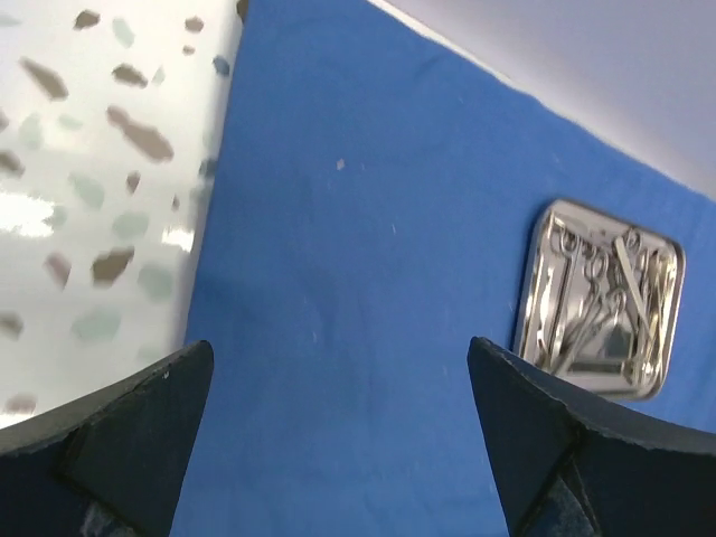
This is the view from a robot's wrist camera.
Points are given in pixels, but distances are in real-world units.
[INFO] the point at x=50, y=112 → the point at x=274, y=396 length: 16.6 cm
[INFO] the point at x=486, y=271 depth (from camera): 31.1 cm
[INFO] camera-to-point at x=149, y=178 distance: 19.7 cm
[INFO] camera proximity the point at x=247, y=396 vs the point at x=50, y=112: the point at x=50, y=112
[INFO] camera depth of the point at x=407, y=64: 26.2 cm
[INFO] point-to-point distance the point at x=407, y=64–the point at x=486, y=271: 14.7 cm
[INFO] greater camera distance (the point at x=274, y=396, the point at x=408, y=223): the point at x=408, y=223
